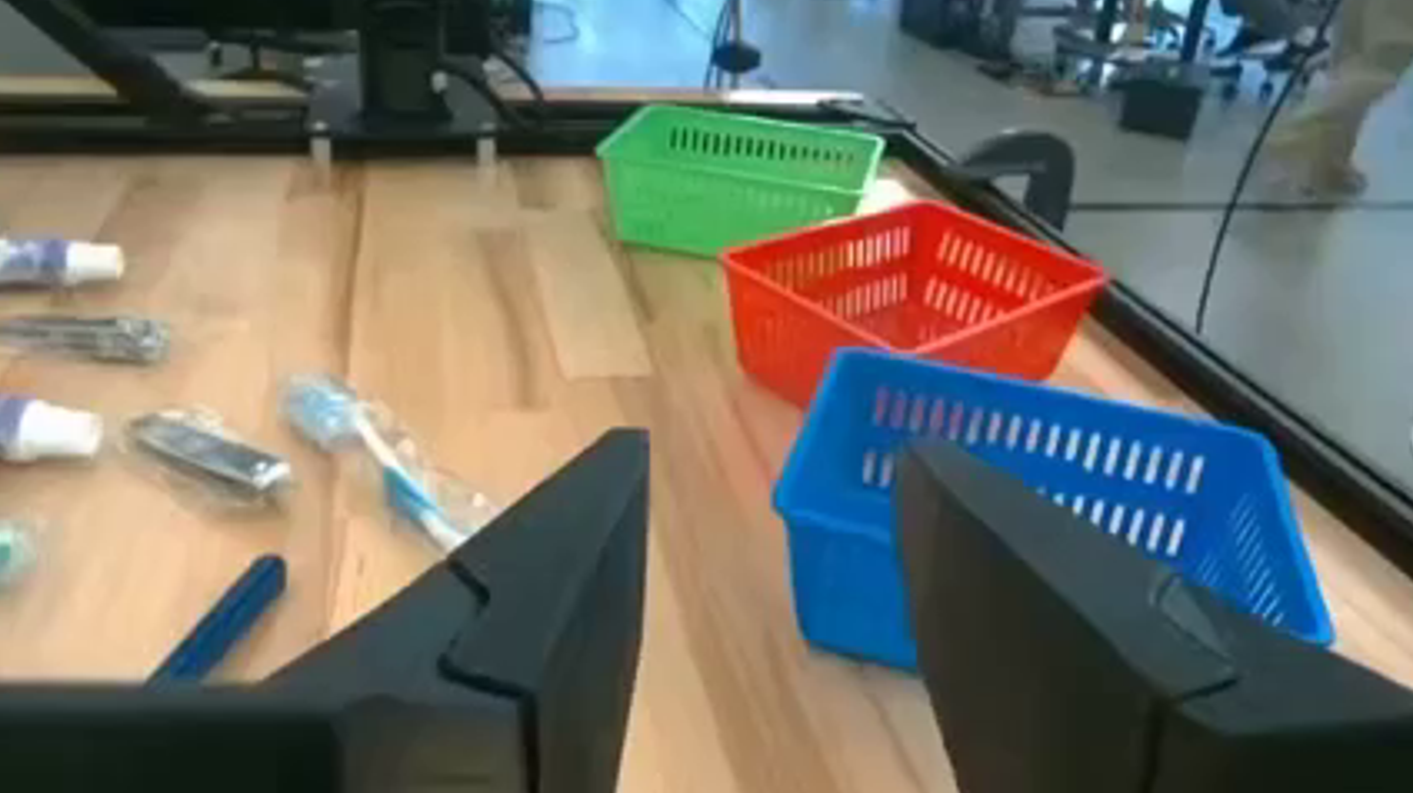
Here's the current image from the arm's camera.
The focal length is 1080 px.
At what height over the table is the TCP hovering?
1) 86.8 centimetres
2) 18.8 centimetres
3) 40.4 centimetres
2
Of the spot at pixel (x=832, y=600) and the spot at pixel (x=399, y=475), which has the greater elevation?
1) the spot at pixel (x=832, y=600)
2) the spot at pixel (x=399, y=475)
1
